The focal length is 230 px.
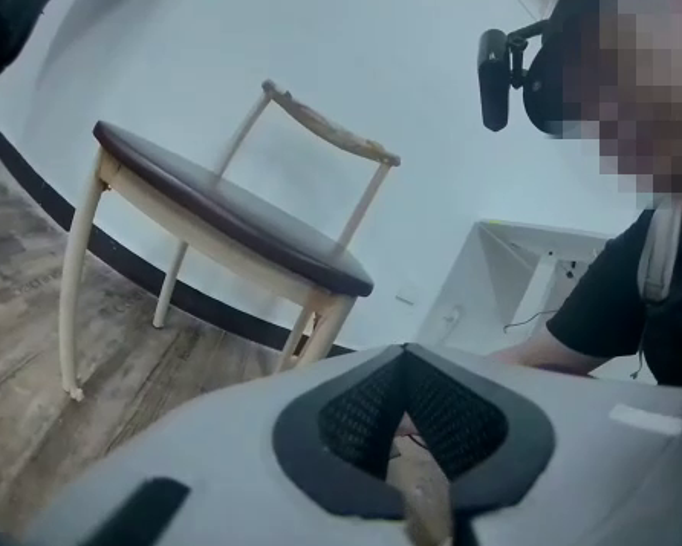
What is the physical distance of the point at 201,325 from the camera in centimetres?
69.5

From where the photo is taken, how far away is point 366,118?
0.640m

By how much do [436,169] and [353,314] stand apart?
610mm

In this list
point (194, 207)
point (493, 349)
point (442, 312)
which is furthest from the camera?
point (493, 349)

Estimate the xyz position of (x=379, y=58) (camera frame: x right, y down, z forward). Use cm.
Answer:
(9.6, -73.1, 58.0)

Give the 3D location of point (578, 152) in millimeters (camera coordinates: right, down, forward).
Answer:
(1489, -740, 835)

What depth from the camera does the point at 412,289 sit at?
2.761ft

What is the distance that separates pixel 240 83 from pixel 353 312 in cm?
82.8

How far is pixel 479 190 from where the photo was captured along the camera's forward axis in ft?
2.568

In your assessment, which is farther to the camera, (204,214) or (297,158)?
(297,158)

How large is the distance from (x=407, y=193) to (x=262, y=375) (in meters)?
0.728

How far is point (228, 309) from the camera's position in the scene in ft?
2.380

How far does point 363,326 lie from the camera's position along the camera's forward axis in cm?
84.1

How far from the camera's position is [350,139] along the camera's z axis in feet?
1.741

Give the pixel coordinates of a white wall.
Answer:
(361,0)

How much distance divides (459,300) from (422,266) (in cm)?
25.9

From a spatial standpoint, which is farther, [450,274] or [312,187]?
[450,274]

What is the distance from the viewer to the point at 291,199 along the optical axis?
0.677m
